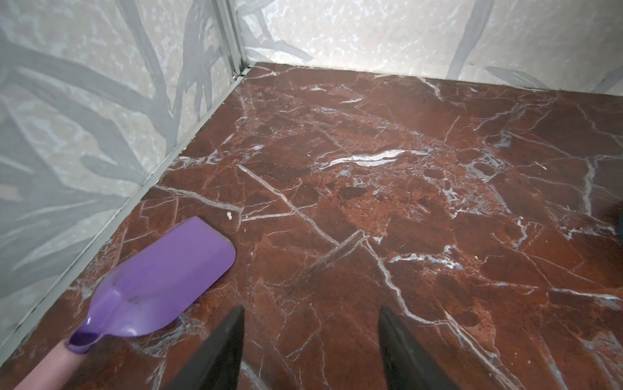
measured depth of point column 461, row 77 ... 36 cm
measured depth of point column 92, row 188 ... 24 cm
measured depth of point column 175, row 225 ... 20 cm
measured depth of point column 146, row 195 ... 22 cm
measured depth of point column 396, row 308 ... 16 cm
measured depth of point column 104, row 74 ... 24 cm
